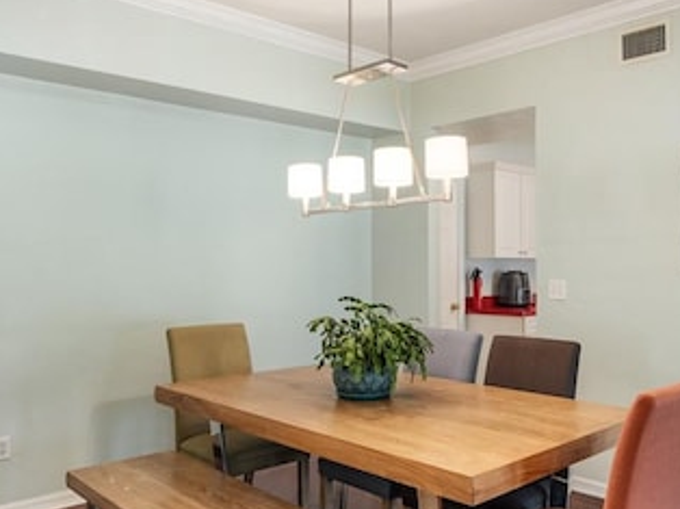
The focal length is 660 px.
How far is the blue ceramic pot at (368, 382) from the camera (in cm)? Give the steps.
Opposite edges: (332, 380), (396, 381)
True span: about 24.0 cm
Span in pixels = sqrt((396 - 332)^2 + (381 - 380)^2) = 64 px
Distance = focal length * true span / span in pixels = 660 * 24.0 / 64 = 247.5 cm
